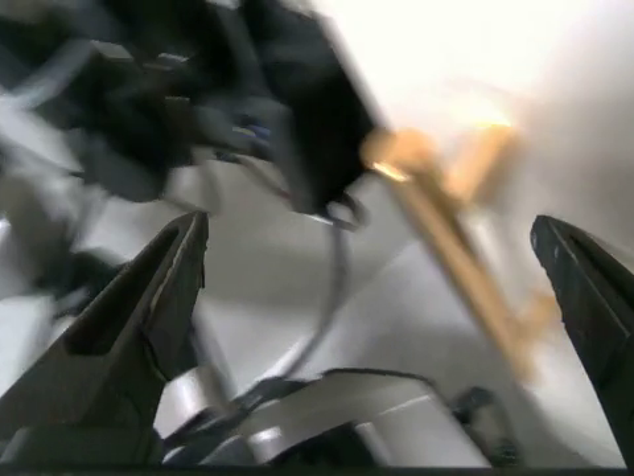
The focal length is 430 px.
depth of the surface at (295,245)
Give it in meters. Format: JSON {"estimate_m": 0.798}
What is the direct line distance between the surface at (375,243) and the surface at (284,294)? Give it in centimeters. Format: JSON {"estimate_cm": 20.8}
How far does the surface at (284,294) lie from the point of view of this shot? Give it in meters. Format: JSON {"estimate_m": 0.837}
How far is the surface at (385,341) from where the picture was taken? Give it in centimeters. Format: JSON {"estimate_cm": 82.6}
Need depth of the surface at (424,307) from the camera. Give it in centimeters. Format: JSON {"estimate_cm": 82.5}
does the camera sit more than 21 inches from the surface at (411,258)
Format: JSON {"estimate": true}
